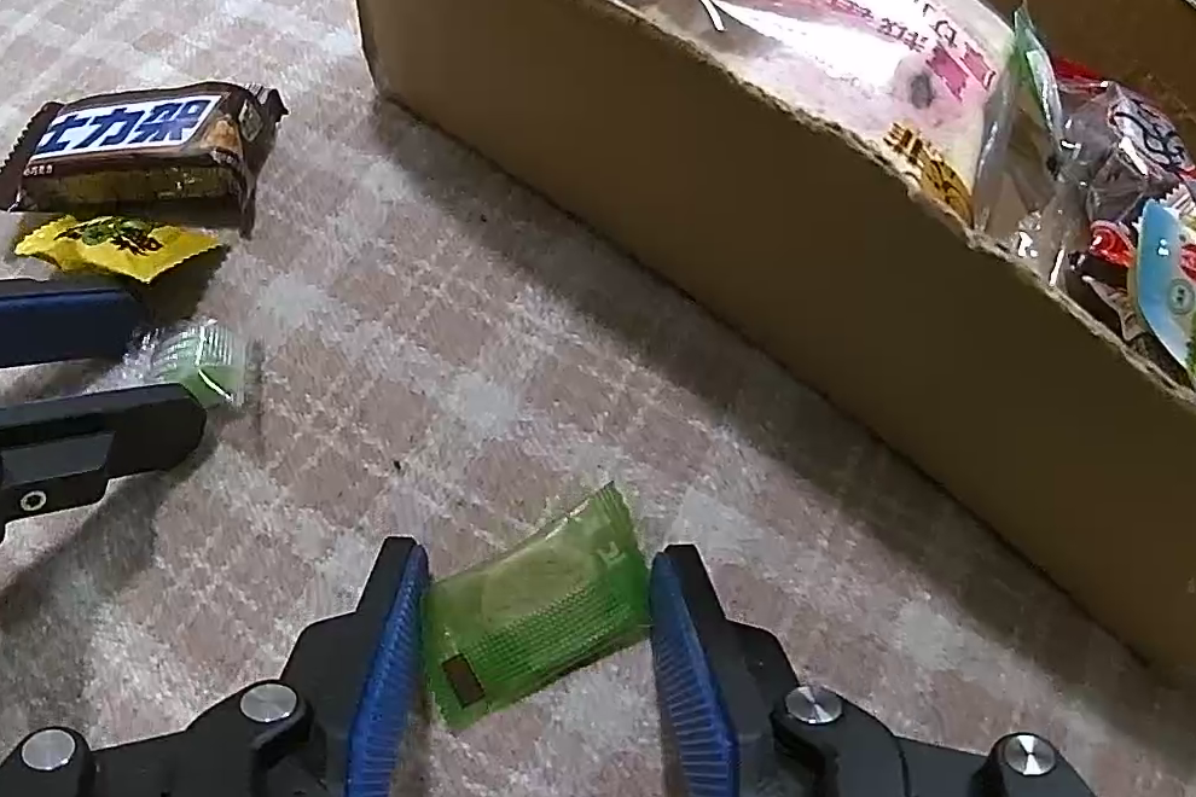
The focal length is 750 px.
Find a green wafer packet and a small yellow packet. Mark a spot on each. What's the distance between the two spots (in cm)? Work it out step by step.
Green wafer packet: pixel (563, 600), depth: about 11.9 cm
Small yellow packet: pixel (120, 245), depth: about 15.1 cm
Gap in the image plane: about 11.9 cm
Depth gap = 15.1 - 11.9 = 3.2 cm
Distance = sqrt(gap in the image plane^2 + depth gap^2) = sqrt(11.9^2 + 3.2^2) = 12.3 cm
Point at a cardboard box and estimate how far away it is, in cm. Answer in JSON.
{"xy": [905, 316], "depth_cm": 10.5}
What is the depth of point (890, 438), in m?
0.133
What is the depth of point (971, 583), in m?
0.123
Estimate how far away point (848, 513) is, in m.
0.131
